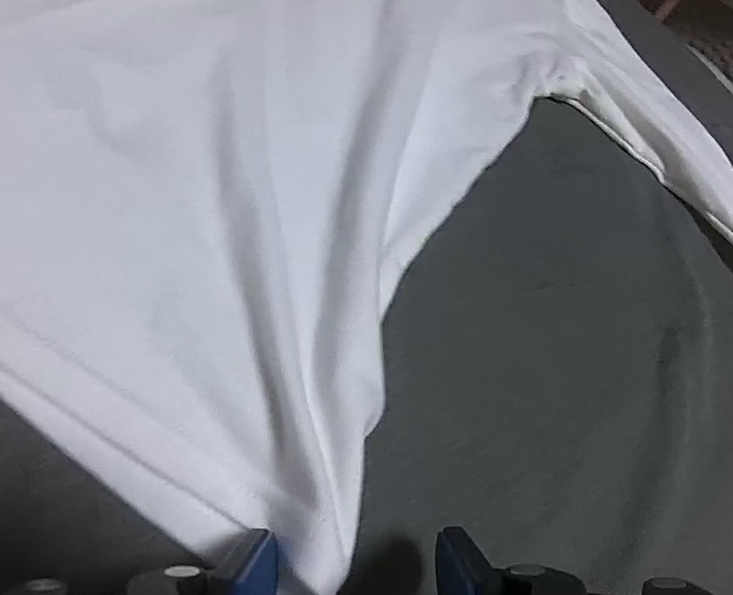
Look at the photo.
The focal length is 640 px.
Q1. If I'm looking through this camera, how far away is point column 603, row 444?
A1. ~222 mm.

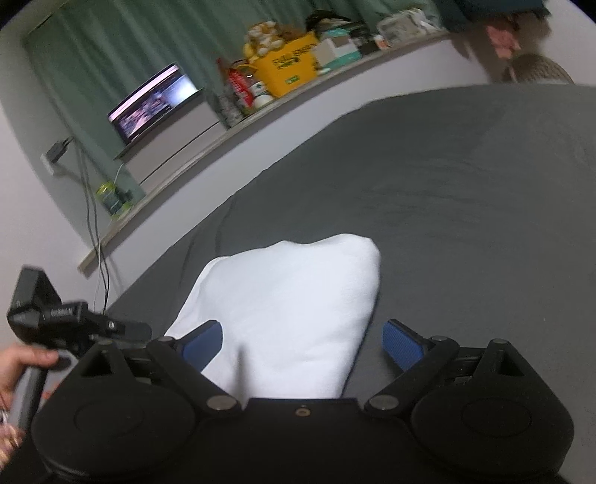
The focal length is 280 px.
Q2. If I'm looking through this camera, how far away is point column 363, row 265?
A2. ~177 mm.

